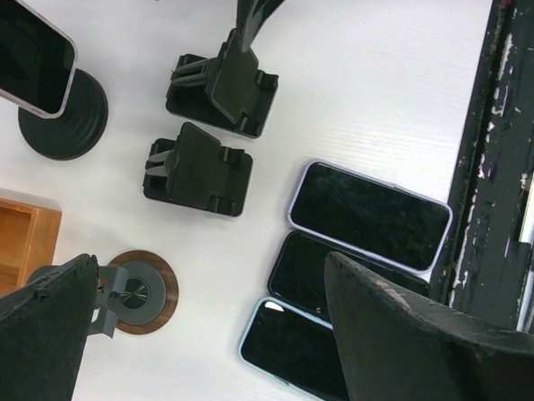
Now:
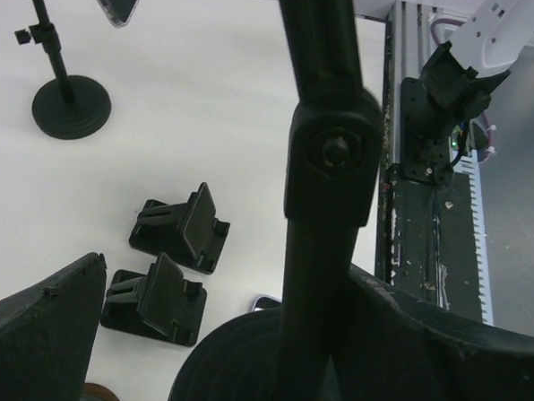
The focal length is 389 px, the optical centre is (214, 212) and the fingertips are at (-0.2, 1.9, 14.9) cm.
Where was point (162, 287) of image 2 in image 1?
[191, 160]
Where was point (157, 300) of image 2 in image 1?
[186, 174]
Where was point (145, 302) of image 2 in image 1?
[173, 178]
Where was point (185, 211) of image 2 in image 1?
[214, 68]
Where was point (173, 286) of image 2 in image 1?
[207, 157]
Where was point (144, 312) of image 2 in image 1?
[172, 188]
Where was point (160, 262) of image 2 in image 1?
[185, 133]
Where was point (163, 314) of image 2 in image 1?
[197, 188]
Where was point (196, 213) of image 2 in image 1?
[226, 71]
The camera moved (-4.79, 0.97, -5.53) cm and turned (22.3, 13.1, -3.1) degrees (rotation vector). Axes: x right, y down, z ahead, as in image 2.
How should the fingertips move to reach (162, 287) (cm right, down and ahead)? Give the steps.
Same point in image 1: (191, 160)
Lens distortion: small
Without the rotation = (191, 160) rotated by (-22.3, -13.1, 3.1) degrees = (95, 312)
Shift in x = 95 - 162 = -67 px
Pixels from centre = 95 - 214 = -119 px
Depth = (focal length · move right - pixels from centre · move ahead) / shift = (389 · (-4.79) - (-119) · (-5.53)) / (-67) = (-1863.31 - 658.07) / (-67) = -2521.38 / (-67) = 37.6 cm
Right of the camera = (x - centre x) · depth / focal length = (162 - 214) · 37.6 / 389 = -5.0 cm
Down from the camera = (y - centre y) · depth / focal length = (287 - 212) · 37.6 / 389 = 7.2 cm
Offset = (right, down, depth) - fingertips = (-5.0, 7.2, 37.6) - (-0.2, 1.9, 14.9) = (-4.8, 5.3, 22.7) cm
If I closed now, would that point be between the fingertips? no
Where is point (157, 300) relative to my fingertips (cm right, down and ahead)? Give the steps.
Same point in image 1: (186, 174)
Lens distortion: small
Without the rotation = (186, 174) rotated by (-22.3, -13.1, 3.1) degrees = (87, 327)
Shift in x = 87 - 157 = -70 px
Pixels from centre = 87 - 214 = -127 px
Depth = (focal length · move right - pixels from centre · move ahead) / shift = (389 · (-4.79) - (-127) · (-5.53)) / (-70) = (-1863.31 - 702.31) / (-70) = -2565.62 / (-70) = 36.7 cm
Right of the camera = (x - centre x) · depth / focal length = (157 - 214) · 36.7 / 389 = -5.4 cm
Down from the camera = (y - centre y) · depth / focal length = (300 - 212) · 36.7 / 389 = 8.3 cm
Offset = (right, down, depth) - fingertips = (-5.4, 8.3, 36.7) - (-0.2, 1.9, 14.9) = (-5.2, 6.4, 21.8) cm
If I closed now, would that point be between the fingertips? no
